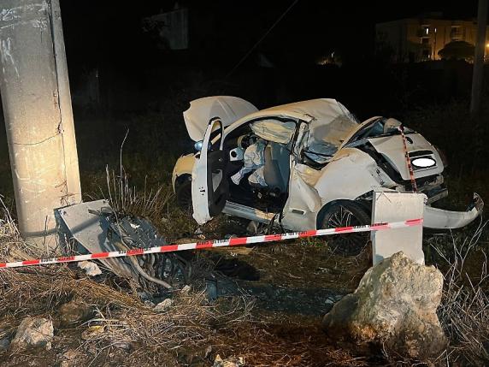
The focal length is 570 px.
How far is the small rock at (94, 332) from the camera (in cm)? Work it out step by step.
Opposite edges: (81, 333), (104, 331)
True size ~ 15.1 cm
Size in pixels = sqrt((104 - 81)**2 + (333 - 331)**2) = 23 px
Depth = focal length * true size / size in pixels = 570 * 15.1 / 23 = 374.2 cm
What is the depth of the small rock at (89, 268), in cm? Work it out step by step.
Opposite edges: (77, 264), (101, 273)
True size ~ 21.8 cm
Size in pixels = sqrt((101 - 77)**2 + (273 - 264)**2) = 26 px
Depth = focal length * true size / size in pixels = 570 * 21.8 / 26 = 477.9 cm
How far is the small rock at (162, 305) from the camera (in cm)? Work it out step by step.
Opposite edges: (155, 311), (173, 299)
True size ~ 15.3 cm
Size in pixels = sqrt((173 - 155)**2 + (311 - 299)**2) = 22 px
Depth = focal length * true size / size in pixels = 570 * 15.3 / 22 = 396.4 cm
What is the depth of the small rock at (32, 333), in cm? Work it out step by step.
Opposite edges: (14, 333), (54, 333)
True size ~ 26.0 cm
Size in pixels = 54 - 14 = 40 px
Depth = focal length * true size / size in pixels = 570 * 26.0 / 40 = 370.5 cm
